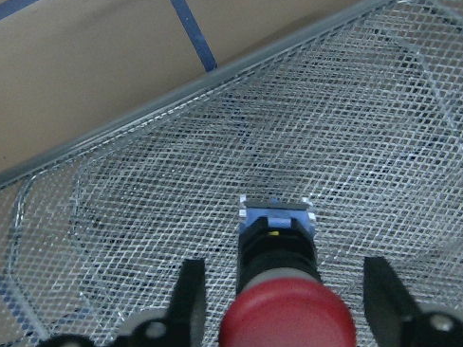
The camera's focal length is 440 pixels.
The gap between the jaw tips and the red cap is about 3.4 cm.
